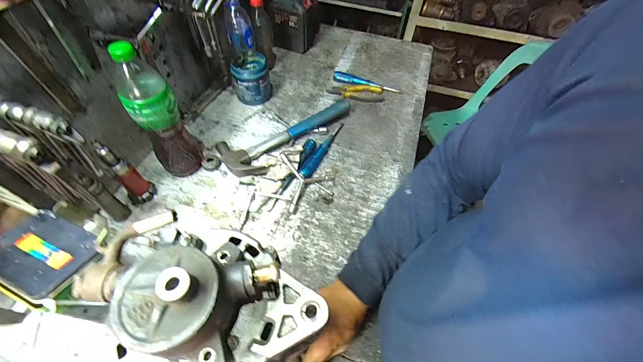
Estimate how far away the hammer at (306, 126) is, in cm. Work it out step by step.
Edges: (219, 155), (350, 108)
True span across the line of sight ≈ 32.8 cm
Apparent span = √((350 − 219)² + (155 − 108)²) = 139 px
Focal length ≈ 280 px
Distance = focal length × true span ÷ apparent span = 280 × 32.8 ÷ 139 = 66.1 cm
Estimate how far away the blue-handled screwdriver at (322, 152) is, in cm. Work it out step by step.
Edges: (343, 125), (301, 175)
True span across the line of sight ≈ 15.3 cm
Apparent span = √((343 − 301)² + (175 − 125)²) = 65 px
Distance = focal length × true span ÷ apparent span = 280 × 15.3 ÷ 65 = 65.9 cm
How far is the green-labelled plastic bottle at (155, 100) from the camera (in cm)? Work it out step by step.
Edges: (111, 42), (196, 171)
True span across the line of sight ≈ 28.3 cm
Apparent span = √((196 − 111)² + (171 − 42)²) = 154 px
Distance = focal length × true span ÷ apparent span = 280 × 28.3 ÷ 154 = 51.5 cm
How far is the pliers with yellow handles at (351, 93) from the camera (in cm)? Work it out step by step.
Edges: (325, 90), (382, 96)
True span across the line of sight ≈ 15.9 cm
Apparent span = √((382 − 325)² + (96 − 90)²) = 57 px
Distance = focal length × true span ÷ apparent span = 280 × 15.9 ÷ 57 = 78.1 cm
